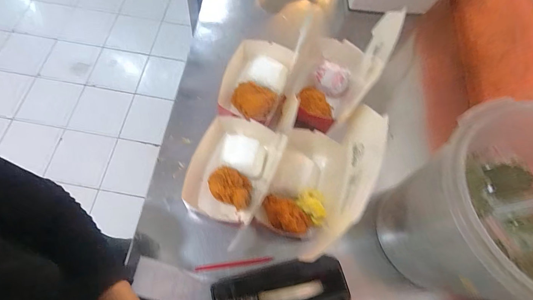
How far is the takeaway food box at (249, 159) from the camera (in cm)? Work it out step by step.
Opposite edges: (251, 120), (212, 218)
Physical size ~ 19.6 cm
Apparent size = sqrt((251 - 212)**2 + (218 - 120)**2) = 105 px
Focal length ~ 270 px
Depth = focal length * physical size / apparent size = 270 * 19.6 / 105 = 50.4 cm
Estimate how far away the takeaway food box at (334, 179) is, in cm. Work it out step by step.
Opposite edges: (362, 104), (307, 261)
Physical size ~ 27.8 cm
Apparent size = sqrt((362 - 307)**2 + (261 - 104)**2) = 166 px
Depth = focal length * physical size / apparent size = 270 * 27.8 / 166 = 45.2 cm
